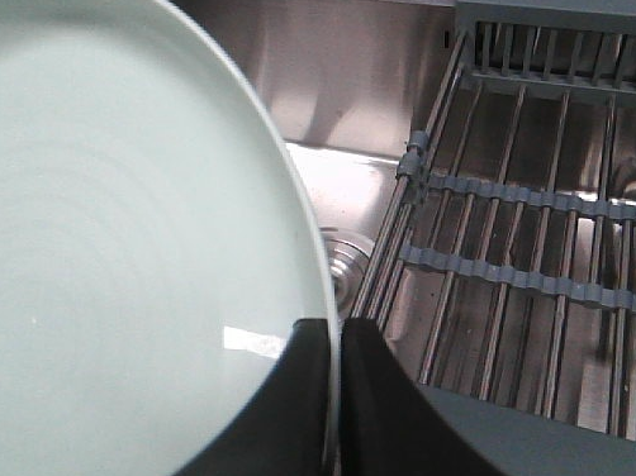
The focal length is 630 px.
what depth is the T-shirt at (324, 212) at can't see any T-shirt
Camera-to-plate at (98, 239) range? 16.6 cm
Compute the depth of point (51, 318) in camera coordinates. 16.9 cm
